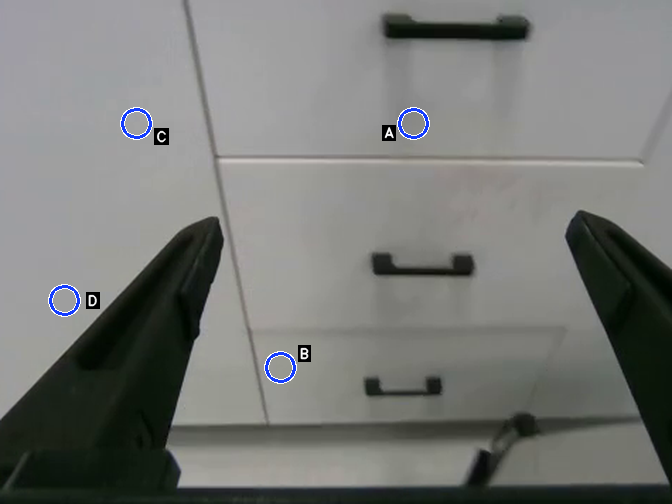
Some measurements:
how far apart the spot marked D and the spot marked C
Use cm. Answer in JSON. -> {"estimate_cm": 22.8}
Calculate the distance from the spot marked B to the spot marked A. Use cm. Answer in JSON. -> {"estimate_cm": 33.7}
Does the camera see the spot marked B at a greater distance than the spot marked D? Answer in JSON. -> {"estimate": true}
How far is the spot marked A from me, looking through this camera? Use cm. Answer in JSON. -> {"estimate_cm": 37.4}
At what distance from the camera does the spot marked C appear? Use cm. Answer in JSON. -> {"estimate_cm": 37.3}
